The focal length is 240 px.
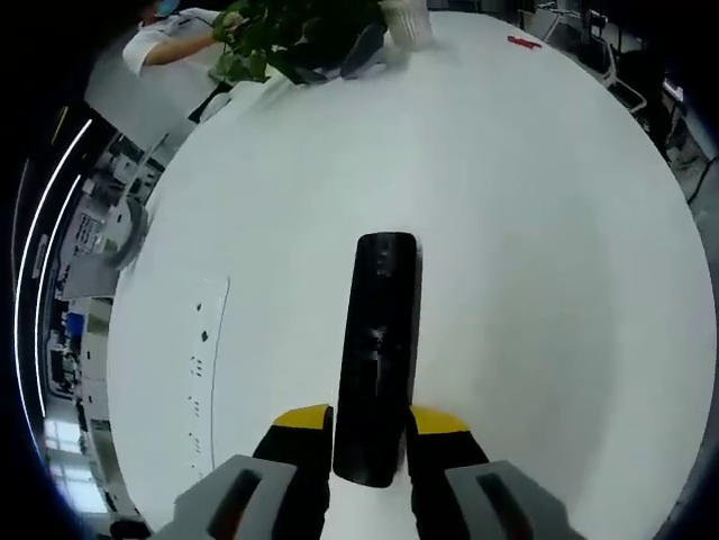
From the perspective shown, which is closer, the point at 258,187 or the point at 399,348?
the point at 399,348

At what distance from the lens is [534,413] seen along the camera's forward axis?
0.344 feet

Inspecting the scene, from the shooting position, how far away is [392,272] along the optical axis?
144mm

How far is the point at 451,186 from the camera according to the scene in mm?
165

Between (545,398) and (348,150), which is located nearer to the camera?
(545,398)

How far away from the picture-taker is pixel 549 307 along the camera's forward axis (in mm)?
121

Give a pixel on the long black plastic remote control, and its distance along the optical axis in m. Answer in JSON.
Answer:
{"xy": [376, 349], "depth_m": 0.125}

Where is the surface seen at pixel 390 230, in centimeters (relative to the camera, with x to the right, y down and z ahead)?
(1.4, -4.0, 16.8)

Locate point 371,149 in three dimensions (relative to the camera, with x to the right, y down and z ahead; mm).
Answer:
(0, -131, 200)

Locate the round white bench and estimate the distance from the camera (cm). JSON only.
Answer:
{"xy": [539, 224], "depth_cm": 13.7}

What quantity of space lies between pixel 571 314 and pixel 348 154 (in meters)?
0.23

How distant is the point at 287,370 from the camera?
0.16m

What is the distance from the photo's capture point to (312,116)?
254 mm

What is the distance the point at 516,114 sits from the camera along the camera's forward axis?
0.562ft

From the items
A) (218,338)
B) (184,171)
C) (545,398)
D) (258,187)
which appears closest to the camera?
(545,398)

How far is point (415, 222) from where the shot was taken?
6.47 inches

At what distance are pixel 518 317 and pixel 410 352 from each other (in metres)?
0.07

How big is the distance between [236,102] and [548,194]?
0.73m

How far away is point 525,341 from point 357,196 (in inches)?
6.45
